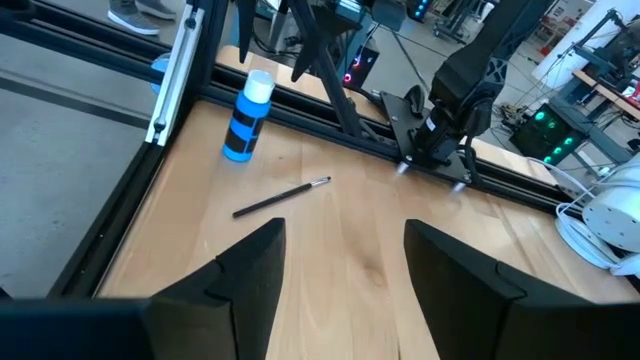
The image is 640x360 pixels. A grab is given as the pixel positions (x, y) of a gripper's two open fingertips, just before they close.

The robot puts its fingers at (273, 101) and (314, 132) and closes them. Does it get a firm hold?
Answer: No

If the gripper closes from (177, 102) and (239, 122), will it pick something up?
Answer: No

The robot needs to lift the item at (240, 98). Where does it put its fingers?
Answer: [[226, 95], [279, 114]]

